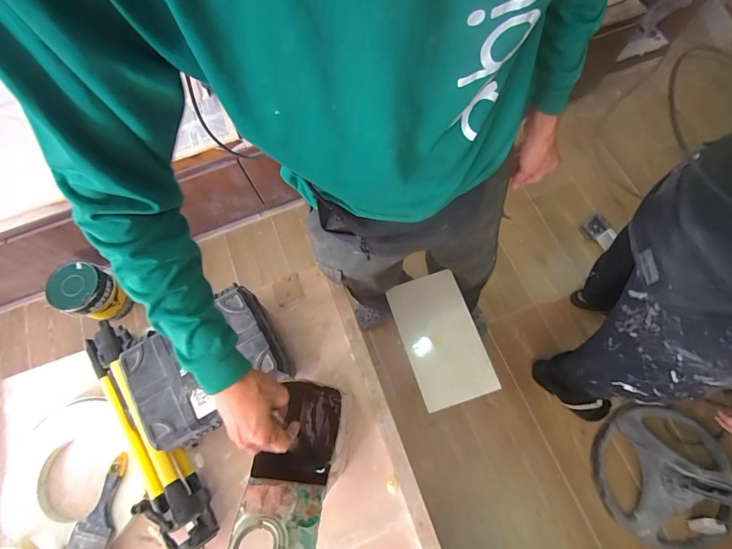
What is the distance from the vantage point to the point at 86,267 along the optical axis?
4.206 ft

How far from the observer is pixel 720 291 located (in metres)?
0.486

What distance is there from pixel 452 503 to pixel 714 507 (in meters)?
0.780

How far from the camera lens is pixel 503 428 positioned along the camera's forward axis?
1240mm

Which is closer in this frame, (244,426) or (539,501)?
(244,426)

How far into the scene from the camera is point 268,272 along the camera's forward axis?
1449 mm

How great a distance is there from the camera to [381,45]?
0.252 metres

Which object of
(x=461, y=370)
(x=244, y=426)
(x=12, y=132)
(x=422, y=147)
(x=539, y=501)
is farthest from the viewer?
(x=12, y=132)

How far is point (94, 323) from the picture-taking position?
1.412 meters

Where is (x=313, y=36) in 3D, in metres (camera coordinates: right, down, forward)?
(-0.035, -0.157, 0.245)

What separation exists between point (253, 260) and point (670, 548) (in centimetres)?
163.0

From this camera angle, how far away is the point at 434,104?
0.333m

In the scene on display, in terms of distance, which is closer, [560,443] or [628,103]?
[560,443]

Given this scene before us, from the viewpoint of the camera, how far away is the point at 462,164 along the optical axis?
440 millimetres

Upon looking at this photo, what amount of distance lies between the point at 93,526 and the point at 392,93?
877 mm

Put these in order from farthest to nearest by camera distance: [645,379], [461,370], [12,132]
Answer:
[12,132], [461,370], [645,379]

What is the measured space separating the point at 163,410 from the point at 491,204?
2.234 ft

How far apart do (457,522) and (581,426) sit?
1.665 ft

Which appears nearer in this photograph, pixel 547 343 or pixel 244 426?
pixel 244 426

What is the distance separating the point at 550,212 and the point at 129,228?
1.523m

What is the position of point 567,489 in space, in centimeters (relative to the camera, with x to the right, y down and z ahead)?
(63.4, 67.9, 117.0)

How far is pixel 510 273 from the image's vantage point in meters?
1.407

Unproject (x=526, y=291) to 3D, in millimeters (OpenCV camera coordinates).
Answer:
(599, 63, 1385)
